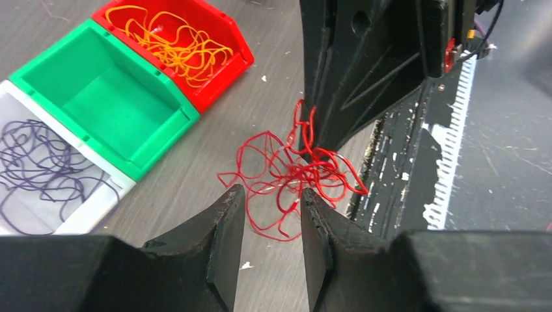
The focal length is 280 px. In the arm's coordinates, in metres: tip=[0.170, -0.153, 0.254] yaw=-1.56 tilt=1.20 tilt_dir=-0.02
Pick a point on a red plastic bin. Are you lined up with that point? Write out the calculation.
Red plastic bin: at (206, 19)
Spot straight below the gripper: (259, 228)
Offset right in the image ≈ -0.083 m
Offset up in the image ≈ 0.286 m
Image right, in the arm's axes = (cos(yaw), sin(yaw)) = (cos(-1.56), sin(-1.56)) = (0.011, -1.000)
Image up, in the arm's axes = (-sin(yaw), cos(yaw)) = (1.000, 0.011)
Move = offset right · image right + offset up · image up = -0.083 · (0.011, -1.000) + 0.286 · (1.000, 0.011) = (0.285, 0.086) m
New position = tip + move = (0.170, -0.153) + (0.285, 0.086) = (0.455, -0.067) m
Length of the move = √(0.285² + 0.086²) = 0.298 m
Lined up (within 0.02 m)? 0.298 ≥ 0.02, so no
